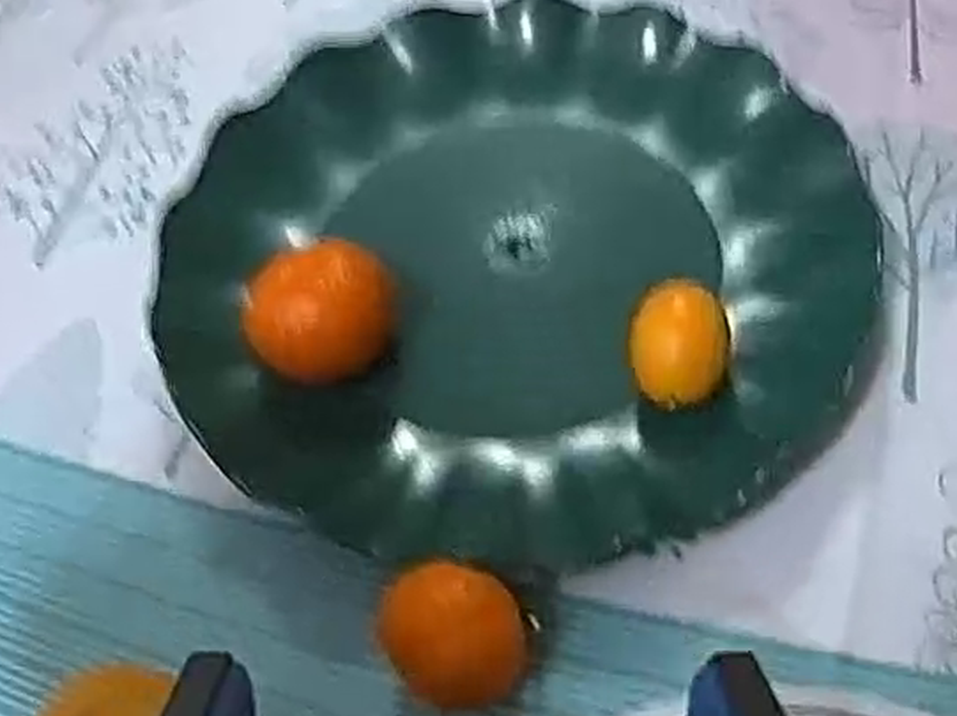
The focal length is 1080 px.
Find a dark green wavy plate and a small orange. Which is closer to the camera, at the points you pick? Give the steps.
Dark green wavy plate: at (538, 156), depth: about 38.9 cm
Small orange: at (322, 308), depth: about 32.0 cm
Compare the depths: 32.0 < 38.9
Closer to the camera: small orange
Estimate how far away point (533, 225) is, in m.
0.371
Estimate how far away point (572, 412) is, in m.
0.329
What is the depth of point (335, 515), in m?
0.301
